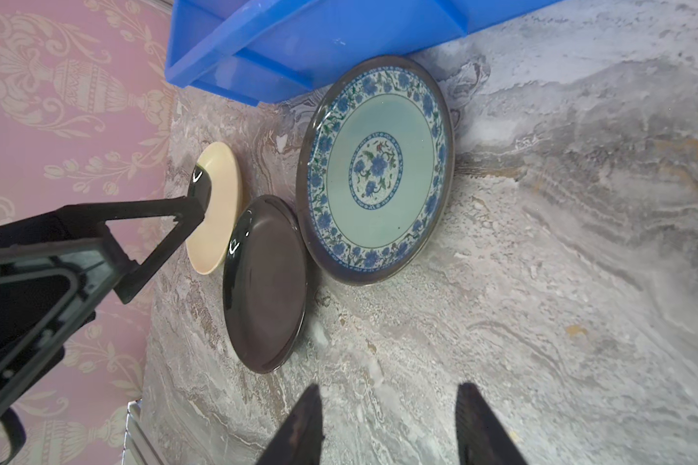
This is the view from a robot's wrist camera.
### Measured only along the gripper's pointing direction, how far away from the fingertips is the teal-patterned plate at 375,169?
about 173mm

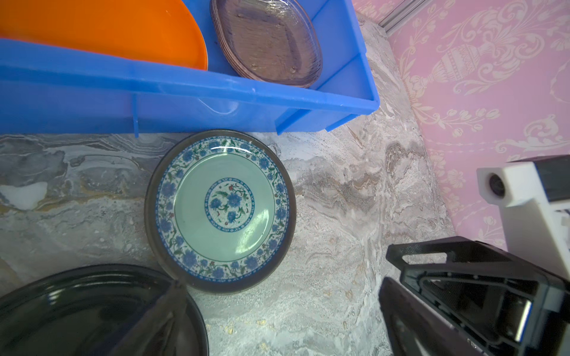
### Measured only along the gripper's pointing direction, how far away from the fingertips is the black plate at 77,308?
about 18mm

